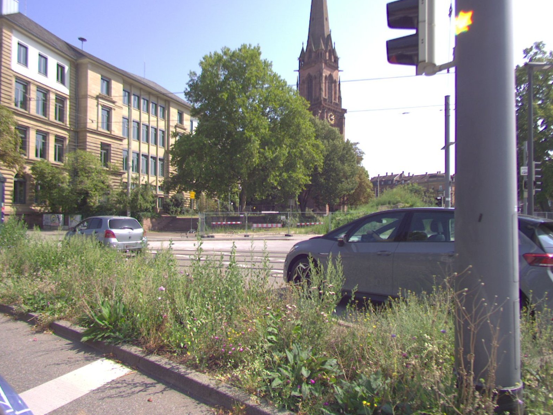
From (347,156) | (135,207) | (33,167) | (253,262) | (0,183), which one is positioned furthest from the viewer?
(347,156)

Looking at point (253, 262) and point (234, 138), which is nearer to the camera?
point (253, 262)

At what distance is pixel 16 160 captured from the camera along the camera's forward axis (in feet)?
90.7

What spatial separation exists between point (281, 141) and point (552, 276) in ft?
120

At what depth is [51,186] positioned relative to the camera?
3469 cm

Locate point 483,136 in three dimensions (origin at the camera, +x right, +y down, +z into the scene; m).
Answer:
(1.24, -0.41, 2.11)

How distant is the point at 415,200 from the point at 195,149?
2972 cm

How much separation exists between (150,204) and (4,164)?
12534 mm

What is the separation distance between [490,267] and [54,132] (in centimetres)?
4450

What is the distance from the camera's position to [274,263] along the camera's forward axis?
1157cm

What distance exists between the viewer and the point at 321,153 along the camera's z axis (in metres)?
45.6

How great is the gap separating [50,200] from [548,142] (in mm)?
50979

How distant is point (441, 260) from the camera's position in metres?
4.29

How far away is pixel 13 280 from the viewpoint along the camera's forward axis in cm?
651

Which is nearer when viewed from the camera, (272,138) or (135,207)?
(135,207)

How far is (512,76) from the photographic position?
2031mm

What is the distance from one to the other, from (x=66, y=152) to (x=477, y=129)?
46078mm

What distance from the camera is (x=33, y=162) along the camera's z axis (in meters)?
35.2

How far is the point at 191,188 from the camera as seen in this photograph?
123 ft

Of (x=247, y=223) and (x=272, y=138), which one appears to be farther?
(x=247, y=223)

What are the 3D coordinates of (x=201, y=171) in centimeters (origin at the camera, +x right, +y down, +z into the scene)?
(-778, -361, 3632)

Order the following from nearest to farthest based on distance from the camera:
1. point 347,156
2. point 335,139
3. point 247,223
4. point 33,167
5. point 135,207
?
point 135,207 → point 33,167 → point 247,223 → point 335,139 → point 347,156

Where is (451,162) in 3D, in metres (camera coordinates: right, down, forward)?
(8.48, -2.12, 17.06)
